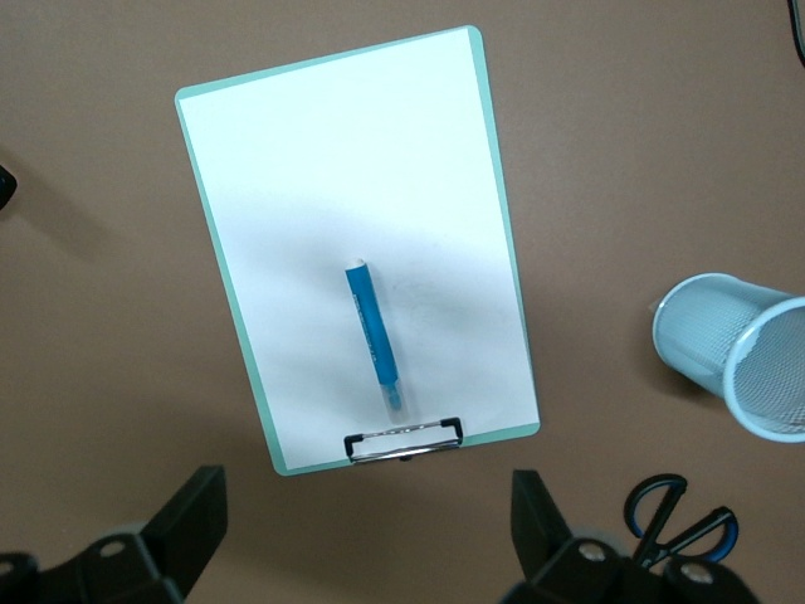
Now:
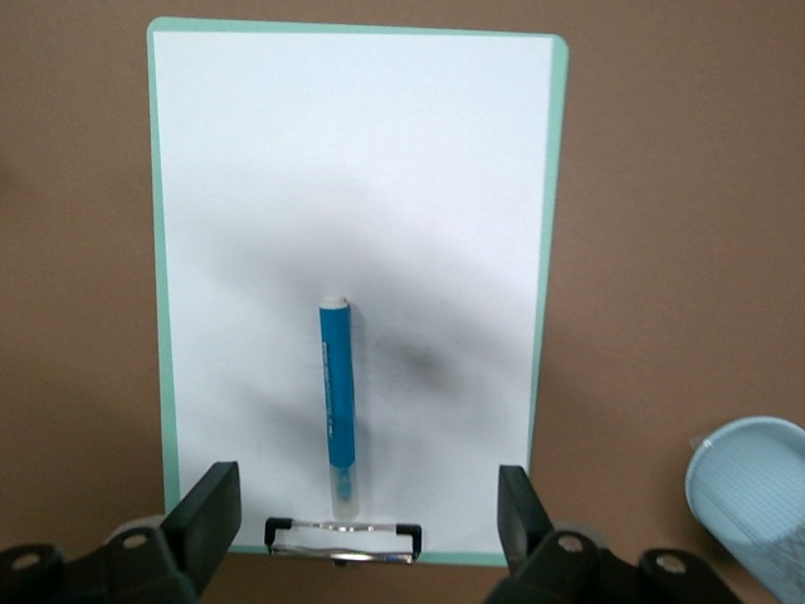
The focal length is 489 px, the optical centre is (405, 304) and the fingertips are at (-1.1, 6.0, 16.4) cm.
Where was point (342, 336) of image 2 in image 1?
[366, 287]
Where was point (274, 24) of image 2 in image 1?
[264, 72]
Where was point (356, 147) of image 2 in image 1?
[343, 147]
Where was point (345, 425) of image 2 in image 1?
[384, 353]
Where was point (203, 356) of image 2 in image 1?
[270, 329]
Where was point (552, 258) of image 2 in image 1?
[508, 192]
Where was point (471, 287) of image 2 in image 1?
[452, 229]
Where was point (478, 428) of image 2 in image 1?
[484, 332]
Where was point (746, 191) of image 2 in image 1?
[643, 104]
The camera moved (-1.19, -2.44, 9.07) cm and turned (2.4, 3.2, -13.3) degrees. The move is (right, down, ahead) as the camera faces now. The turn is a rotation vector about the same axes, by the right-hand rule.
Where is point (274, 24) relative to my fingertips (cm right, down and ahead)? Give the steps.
Match in image 1: (264, 72)
Lens distortion: small
Without the rotation = (264, 72) rotated by (-2.4, -3.2, 13.3) degrees = (292, 64)
Disparity in y = 64 - 24 = 40 px
Pixels from centre = 64 - 304 = -240 px
Depth = (focal length * move down - pixels from centre * move ahead) / disparity = (489 * (-2.44) - (-240) * 9.07) / 40 = (-1193.16 - (-2176.8)) / 40 = 983.64 / 40 = 24.6 cm
Right of the camera: about -6.6 cm
Down from the camera: about -14.3 cm
Offset = (right, down, depth) - fingertips = (-6.6, -14.3, 24.6) - (-1.1, 6.0, 16.4) = (-5.5, -20.3, 8.2) cm
Between the fingers? no
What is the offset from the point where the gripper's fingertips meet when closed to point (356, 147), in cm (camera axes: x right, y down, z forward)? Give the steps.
Match in image 1: (343, 147)
Lens distortion: small
Without the rotation = (343, 147) rotated by (-2.4, -3.2, 13.3) degrees = (352, 155)
Disparity in y = 155 - 147 = 8 px, too small to triangulate
Depth: about 26.4 cm
Right of the camera = (x - centre x) * depth / focal length = (356 - 405) * 26.4 / 489 = -2.6 cm
Down from the camera = (y - centre y) * depth / focal length = (147 - 304) * 26.4 / 489 = -8.5 cm
Offset = (right, down, depth) - fingertips = (-2.6, -8.5, 26.4) - (-1.1, 6.0, 16.4) = (-1.5, -14.5, 10.0) cm
Between the fingers? no
